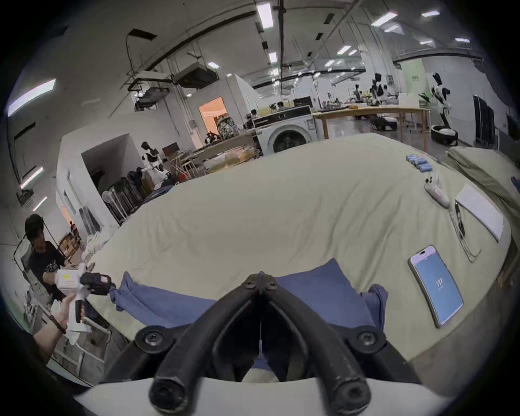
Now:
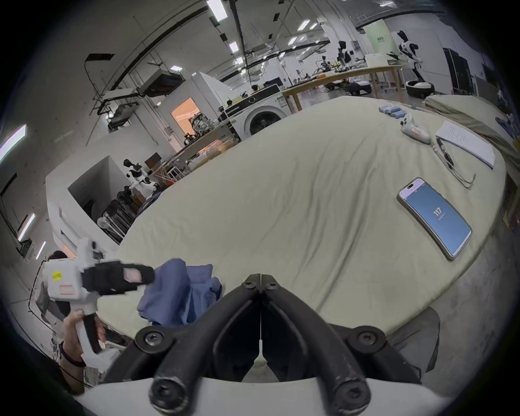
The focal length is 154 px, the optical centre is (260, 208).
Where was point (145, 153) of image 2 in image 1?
[165, 141]
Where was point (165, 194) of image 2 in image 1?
[176, 189]
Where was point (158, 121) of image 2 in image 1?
[184, 112]
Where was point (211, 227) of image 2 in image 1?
[221, 244]
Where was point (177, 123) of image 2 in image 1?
[202, 119]
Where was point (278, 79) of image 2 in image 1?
[308, 98]
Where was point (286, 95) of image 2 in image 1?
[315, 118]
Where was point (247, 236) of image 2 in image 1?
[260, 266]
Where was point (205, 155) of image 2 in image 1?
[223, 158]
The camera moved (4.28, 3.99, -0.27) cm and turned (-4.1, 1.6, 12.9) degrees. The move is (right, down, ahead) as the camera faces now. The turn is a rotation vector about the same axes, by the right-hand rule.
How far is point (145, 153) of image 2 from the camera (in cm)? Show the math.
Match in image 1: (165, 141)
Lens distortion: too large to triangulate
Depth by eye ≈ 465.8 cm
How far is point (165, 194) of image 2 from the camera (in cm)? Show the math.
Match in image 1: (176, 189)
Lens distortion: too large to triangulate
Depth by eye ≈ 110.1 cm
